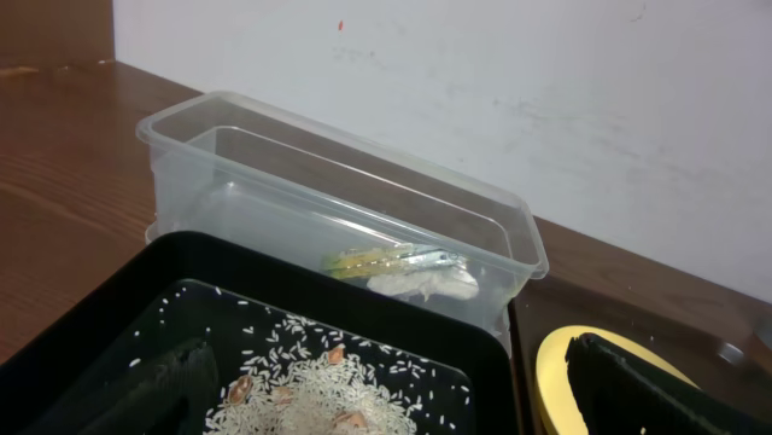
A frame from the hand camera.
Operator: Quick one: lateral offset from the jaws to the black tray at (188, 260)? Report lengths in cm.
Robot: left by 14.9
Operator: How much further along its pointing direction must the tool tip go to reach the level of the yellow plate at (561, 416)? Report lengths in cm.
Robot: 13.1
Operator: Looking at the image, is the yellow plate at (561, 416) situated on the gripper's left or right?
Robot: right
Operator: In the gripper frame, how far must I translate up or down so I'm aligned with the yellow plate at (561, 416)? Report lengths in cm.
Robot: down by 19.5
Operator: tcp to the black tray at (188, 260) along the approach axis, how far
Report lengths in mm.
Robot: 177
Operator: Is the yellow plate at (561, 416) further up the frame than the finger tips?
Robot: no
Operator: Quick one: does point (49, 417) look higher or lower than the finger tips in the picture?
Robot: lower
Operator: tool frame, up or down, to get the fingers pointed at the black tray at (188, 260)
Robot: down
